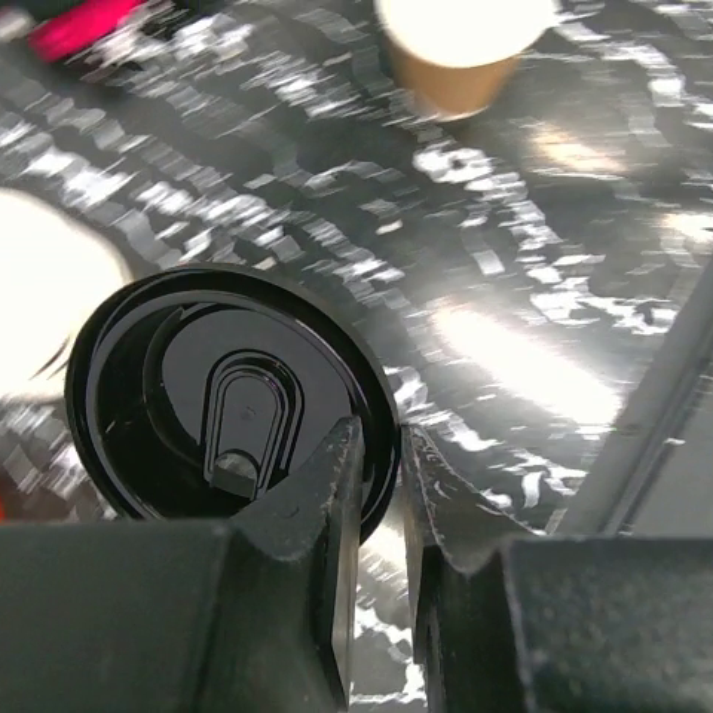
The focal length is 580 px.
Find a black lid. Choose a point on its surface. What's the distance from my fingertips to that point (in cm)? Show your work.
Where the fingertips would meet: at (385, 437), depth ≈ 14.9 cm
Black lid: at (210, 375), depth ≈ 15.3 cm
Forward = object depth - fingertip depth = 15.3 - 14.9 = 0.4 cm
Right of the fingertips ≈ -4.6 cm
Down from the fingertips ≈ -1.6 cm
Straight-line distance = √(forward² + right² + down²) = √(0.4² + (-4.6)² + (-1.6)²) = 4.9 cm
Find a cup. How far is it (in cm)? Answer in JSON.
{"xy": [455, 48], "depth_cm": 31.2}
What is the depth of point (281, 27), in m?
0.408
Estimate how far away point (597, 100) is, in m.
0.405
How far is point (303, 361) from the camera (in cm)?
14.6
